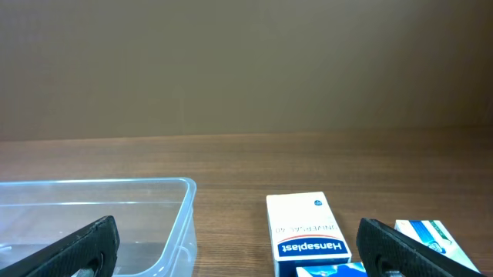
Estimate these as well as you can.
Query: gripper needs to line up with the container near (x=48, y=208). which way should it move sideways, left or right?
Result: left
Query: Horizontally in the photo, is the path from the container near (x=48, y=208) to the box near (x=306, y=239) to the right or to the left?
Result: right
Query: In the direction the gripper is pointing, would moving 0.09 m leave the fingertips short of the box near (x=306, y=239)? True or false?
Result: true
